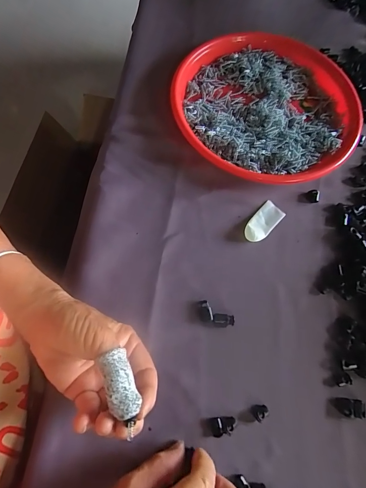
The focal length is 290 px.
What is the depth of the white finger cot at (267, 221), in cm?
33.8
